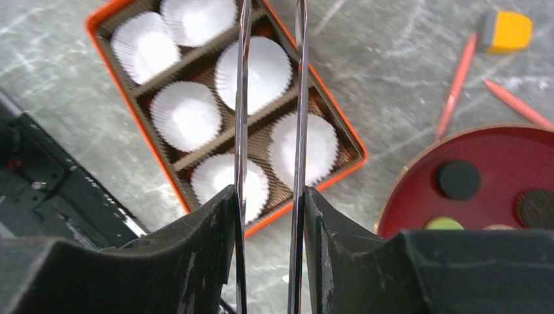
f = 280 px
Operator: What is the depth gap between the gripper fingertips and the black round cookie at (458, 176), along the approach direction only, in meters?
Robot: It's 0.108 m.
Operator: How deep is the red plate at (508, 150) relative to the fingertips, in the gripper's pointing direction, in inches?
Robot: 5.4 in more.
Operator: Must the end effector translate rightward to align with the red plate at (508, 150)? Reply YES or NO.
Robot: YES
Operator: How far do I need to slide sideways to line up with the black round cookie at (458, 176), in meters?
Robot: Roughly 0.207 m right.
